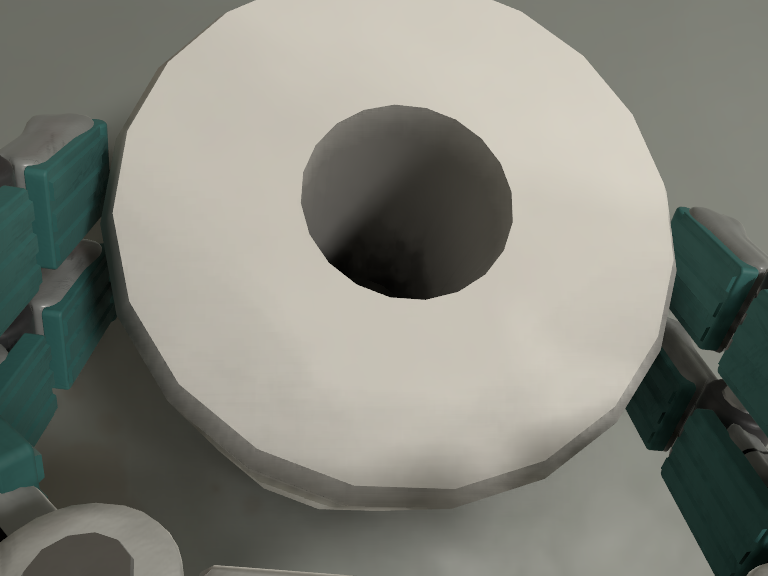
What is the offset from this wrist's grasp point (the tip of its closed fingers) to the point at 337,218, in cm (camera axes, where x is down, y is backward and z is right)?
(-1.2, -2.1, -1.3)

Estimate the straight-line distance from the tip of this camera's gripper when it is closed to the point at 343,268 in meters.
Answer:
0.06

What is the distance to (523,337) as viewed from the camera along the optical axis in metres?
0.12

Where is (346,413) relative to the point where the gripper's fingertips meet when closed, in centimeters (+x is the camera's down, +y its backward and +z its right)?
(2.6, 4.2, -0.7)

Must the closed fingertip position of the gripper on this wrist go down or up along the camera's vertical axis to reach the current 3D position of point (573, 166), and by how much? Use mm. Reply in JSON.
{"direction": "up", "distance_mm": 18}

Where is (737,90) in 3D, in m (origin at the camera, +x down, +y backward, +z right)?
(-0.082, -0.272, 0.147)

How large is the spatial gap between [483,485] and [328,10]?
9.6 cm

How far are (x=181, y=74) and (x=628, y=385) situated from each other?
0.326ft

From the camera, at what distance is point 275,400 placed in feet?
0.35

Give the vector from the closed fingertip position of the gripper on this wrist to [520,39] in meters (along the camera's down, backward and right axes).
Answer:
(-0.046, 0.012, 0.028)

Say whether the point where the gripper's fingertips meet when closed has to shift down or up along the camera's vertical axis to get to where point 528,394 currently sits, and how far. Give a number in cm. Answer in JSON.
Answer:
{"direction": "down", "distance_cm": 2.4}

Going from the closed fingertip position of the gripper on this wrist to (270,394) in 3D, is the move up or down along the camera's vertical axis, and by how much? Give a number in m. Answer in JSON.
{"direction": "down", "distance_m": 0.023}

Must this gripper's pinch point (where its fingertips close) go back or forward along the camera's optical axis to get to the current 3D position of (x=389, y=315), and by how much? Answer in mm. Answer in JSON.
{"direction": "back", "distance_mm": 36}

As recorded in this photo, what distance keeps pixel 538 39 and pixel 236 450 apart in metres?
0.10

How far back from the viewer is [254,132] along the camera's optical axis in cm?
12.1

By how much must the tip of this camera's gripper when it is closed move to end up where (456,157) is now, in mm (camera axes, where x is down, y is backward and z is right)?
(-21, 11, 15)

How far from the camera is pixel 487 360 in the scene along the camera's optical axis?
0.11 metres

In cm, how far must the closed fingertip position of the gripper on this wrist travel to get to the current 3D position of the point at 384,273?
6.3

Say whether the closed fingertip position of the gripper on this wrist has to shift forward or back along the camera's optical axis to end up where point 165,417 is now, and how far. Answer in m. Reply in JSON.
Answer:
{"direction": "forward", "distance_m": 0.049}

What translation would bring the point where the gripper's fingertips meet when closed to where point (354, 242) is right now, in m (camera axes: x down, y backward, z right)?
(-0.007, -0.043, -0.009)
